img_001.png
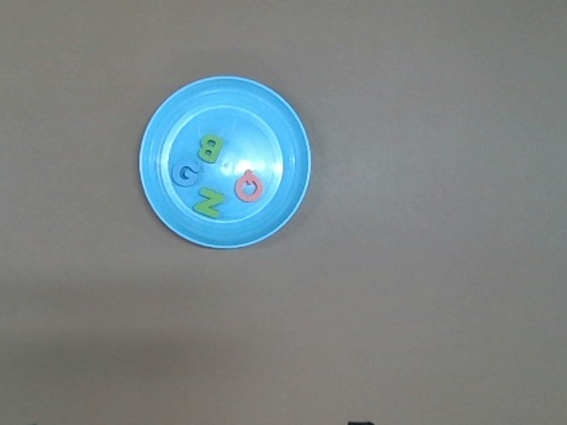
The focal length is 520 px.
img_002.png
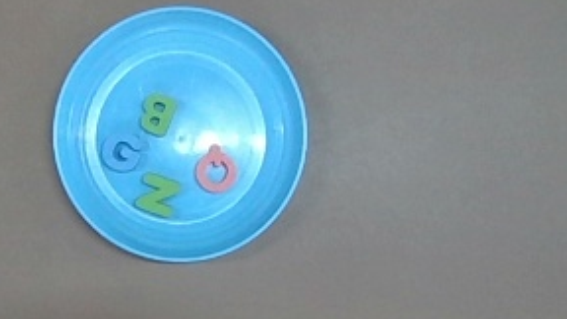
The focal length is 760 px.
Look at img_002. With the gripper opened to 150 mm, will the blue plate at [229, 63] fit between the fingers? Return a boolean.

false

